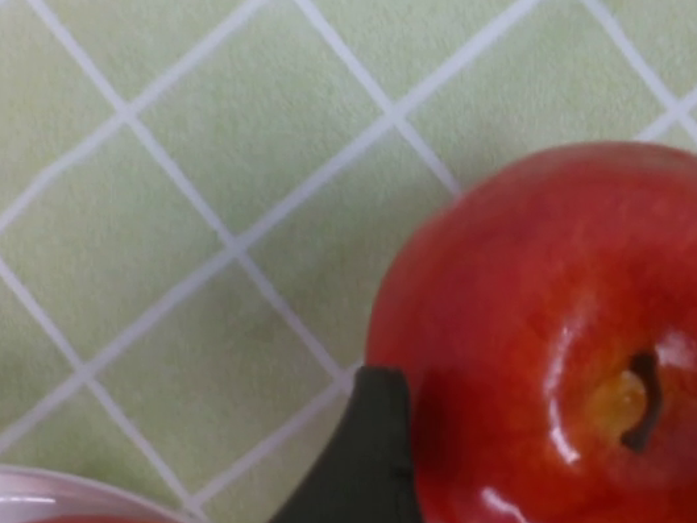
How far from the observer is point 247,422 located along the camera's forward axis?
0.188 meters

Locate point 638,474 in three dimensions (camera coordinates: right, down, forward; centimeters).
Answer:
(3.8, 2.8, 10.6)

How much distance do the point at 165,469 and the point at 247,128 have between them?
0.083 metres

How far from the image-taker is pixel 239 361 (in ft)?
0.616

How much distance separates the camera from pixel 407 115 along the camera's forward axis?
0.182m

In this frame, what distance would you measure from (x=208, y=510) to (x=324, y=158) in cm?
8.7

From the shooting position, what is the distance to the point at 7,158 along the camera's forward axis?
0.192m

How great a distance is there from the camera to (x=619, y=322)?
0.107 m

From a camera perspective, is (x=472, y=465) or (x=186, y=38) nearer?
(x=472, y=465)

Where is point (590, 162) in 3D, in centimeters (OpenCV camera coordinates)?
(3.5, -1.4, 11.6)

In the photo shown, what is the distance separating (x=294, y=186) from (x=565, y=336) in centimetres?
9.4

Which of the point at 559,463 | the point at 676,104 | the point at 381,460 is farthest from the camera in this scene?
the point at 676,104

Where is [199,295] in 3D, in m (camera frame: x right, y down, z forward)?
(-0.035, 0.008, 0.188)

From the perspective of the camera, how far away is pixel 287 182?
0.609 ft

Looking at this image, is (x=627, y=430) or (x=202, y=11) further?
(x=202, y=11)

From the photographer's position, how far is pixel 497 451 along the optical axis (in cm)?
10.5

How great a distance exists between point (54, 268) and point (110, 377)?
1.16 inches

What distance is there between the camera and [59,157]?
0.626ft

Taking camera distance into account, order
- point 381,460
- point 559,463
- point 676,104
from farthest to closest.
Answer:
point 676,104 → point 559,463 → point 381,460

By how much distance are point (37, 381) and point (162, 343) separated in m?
0.032

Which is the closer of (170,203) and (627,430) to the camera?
(627,430)

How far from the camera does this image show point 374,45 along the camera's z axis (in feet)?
0.600

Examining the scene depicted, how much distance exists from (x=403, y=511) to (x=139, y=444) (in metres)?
0.132
